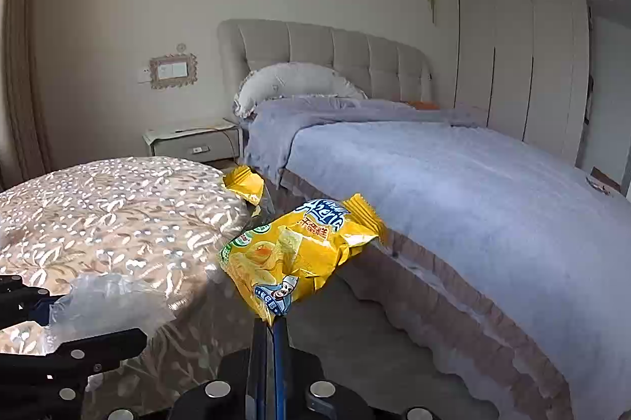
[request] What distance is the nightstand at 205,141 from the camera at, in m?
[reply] about 1.436 m
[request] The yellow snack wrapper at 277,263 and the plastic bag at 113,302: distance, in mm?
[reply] about 96 mm
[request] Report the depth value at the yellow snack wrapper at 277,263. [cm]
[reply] about 13.5 cm
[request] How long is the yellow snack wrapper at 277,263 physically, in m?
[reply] about 0.073 m
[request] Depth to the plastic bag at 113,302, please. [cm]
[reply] about 15.6 cm
